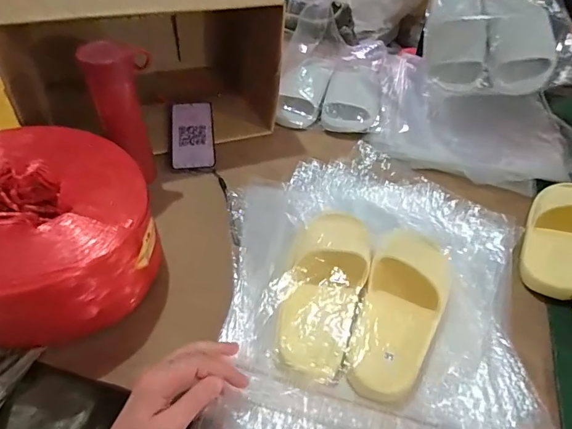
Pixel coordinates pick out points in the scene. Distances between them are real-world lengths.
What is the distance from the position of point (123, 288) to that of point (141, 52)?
12.41 inches

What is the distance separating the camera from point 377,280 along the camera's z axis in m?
0.511

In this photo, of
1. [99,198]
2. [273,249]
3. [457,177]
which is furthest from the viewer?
[457,177]

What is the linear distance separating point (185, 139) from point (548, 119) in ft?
2.508

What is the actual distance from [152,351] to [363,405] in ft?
0.855

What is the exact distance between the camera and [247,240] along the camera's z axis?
0.575 meters

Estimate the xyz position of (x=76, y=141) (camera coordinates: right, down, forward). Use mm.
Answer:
(-288, -100, 563)

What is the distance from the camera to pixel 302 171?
2.276 ft

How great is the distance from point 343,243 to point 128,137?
1.160 ft

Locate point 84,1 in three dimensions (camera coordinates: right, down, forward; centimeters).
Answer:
(-29.2, -30.8, 59.3)

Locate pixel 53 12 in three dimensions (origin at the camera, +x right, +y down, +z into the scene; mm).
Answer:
(-326, -283, 574)

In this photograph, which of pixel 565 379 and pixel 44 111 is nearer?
pixel 565 379

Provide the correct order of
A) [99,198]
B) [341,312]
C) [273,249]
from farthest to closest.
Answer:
[273,249]
[99,198]
[341,312]

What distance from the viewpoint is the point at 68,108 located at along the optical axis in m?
0.944

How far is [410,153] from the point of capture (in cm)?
77.1

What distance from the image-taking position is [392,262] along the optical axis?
1.657 ft

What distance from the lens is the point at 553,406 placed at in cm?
48.9

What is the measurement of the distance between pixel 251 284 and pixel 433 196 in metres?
0.345

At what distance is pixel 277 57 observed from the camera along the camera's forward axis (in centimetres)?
71.3

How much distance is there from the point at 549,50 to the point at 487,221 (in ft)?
1.164

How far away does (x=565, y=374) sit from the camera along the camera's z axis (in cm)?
60.0

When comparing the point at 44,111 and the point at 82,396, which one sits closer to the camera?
the point at 82,396

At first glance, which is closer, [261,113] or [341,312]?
[341,312]
